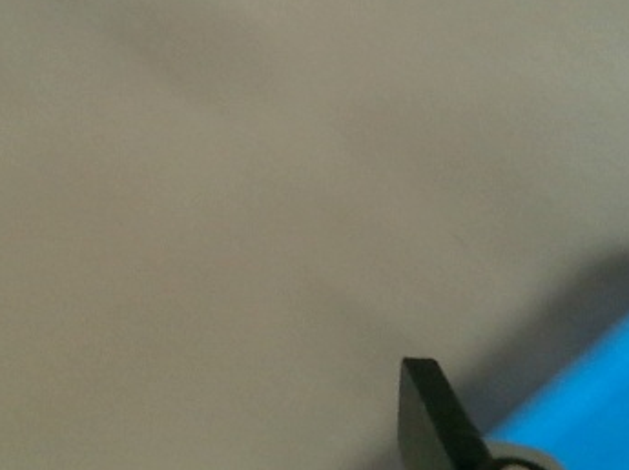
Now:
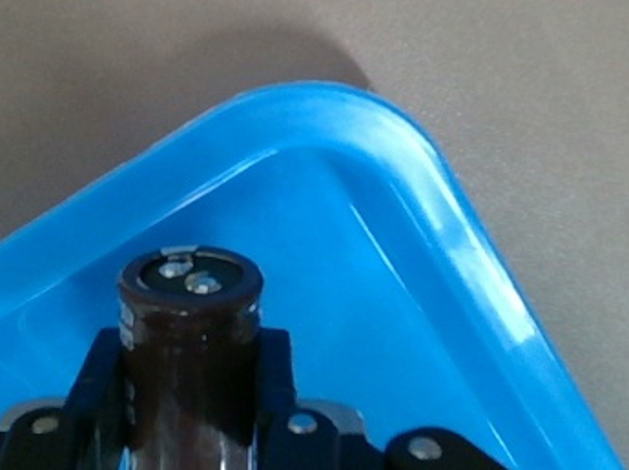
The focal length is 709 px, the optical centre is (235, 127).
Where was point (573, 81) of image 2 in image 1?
out of view
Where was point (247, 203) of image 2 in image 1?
out of view
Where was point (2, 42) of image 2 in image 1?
[483, 300]
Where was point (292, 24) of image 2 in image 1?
out of view
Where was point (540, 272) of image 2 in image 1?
out of view
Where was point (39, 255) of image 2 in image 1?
[554, 419]
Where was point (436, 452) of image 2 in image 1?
on the gripper
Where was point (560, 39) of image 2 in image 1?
out of view
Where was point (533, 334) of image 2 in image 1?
out of view
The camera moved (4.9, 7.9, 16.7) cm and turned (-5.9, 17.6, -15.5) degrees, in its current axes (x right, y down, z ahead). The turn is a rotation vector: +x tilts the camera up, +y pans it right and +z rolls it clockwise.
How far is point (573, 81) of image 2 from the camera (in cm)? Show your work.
In image 1: out of view, so can't triangulate
Depth ≈ 18.2 cm
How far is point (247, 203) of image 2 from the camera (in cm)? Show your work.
In image 1: out of view, so can't triangulate
Depth ≈ 18.7 cm
